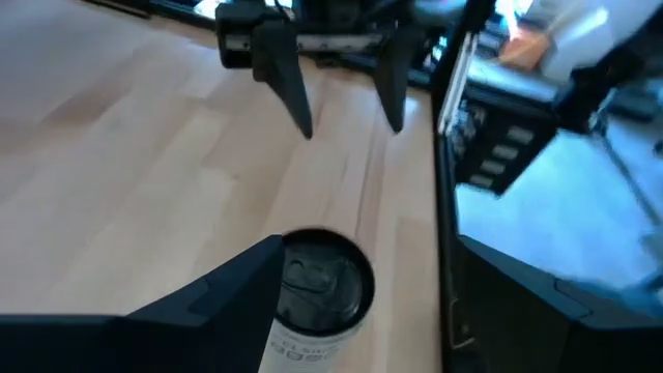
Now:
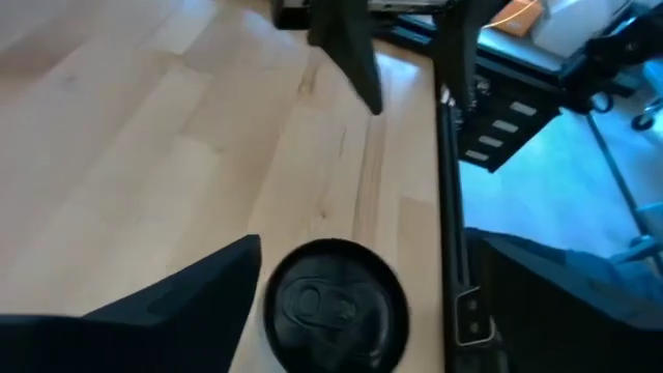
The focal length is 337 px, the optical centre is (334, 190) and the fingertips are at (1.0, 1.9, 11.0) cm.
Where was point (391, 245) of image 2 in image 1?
[389, 257]
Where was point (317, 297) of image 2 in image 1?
[301, 269]
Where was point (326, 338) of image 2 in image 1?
[307, 297]
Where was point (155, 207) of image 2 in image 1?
[180, 224]
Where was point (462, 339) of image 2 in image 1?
[455, 342]
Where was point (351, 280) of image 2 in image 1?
[330, 259]
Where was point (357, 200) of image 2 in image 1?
[358, 218]
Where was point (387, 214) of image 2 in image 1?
[387, 231]
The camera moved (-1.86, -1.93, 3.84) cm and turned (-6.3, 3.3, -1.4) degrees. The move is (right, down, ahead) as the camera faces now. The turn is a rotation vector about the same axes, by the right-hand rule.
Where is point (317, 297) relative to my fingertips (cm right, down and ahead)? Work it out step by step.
Same point in image 1: (301, 269)
Lens distortion: small
Without the rotation = (301, 269) rotated by (6.3, -3.3, 1.4) degrees = (281, 230)
Parallax in y = 230 - 297 = -67 px
Pixels from centre = 230 - 190 = 40 px
Depth = (focal length × move down - pixels from centre × move ahead) / parallax = (337 × (-1.93) - 40 × 3.84) / (-67) = (-650.41 - 153.6) / (-67) = -804.01 / (-67) = 12.0 cm
Right of the camera = (x - centre x) × depth / focal length = (317 - 334) × 12.0 / 337 = -0.6 cm
Down from the camera = (y - centre y) × depth / focal length = (297 - 190) × 12.0 / 337 = 3.8 cm
From the fingertips = (right, down, depth) - fingertips = (-0.6, 3.8, 12.0) - (1.0, 1.9, 11.0) = (-1.6, 1.9, 1.0) cm
If I closed now, would that point be between the fingertips? no
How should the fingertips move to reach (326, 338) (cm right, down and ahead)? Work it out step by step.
Same point in image 1: (307, 297)
Lens distortion: small
Without the rotation = (307, 297) rotated by (6.3, -3.3, 1.4) degrees = (286, 257)
Parallax in y = 257 - 338 = -81 px
Pixels from centre = 257 - 190 = 67 px
Depth = (focal length × move down - pixels from centre × move ahead) / parallax = (337 × (-1.93) - 67 × 3.84) / (-81) = (-650.41 - 257.28) / (-81) = -907.69 / (-81) = 11.2 cm
Right of the camera = (x - centre x) × depth / focal length = (326 - 334) × 11.2 / 337 = -0.3 cm
Down from the camera = (y - centre y) × depth / focal length = (338 - 190) × 11.2 / 337 = 4.9 cm
From the fingertips = (right, down, depth) - fingertips = (-0.3, 4.9, 11.2) - (1.0, 1.9, 11.0) = (-1.3, 3.0, 0.2) cm
If I closed now, would that point be between the fingertips? no
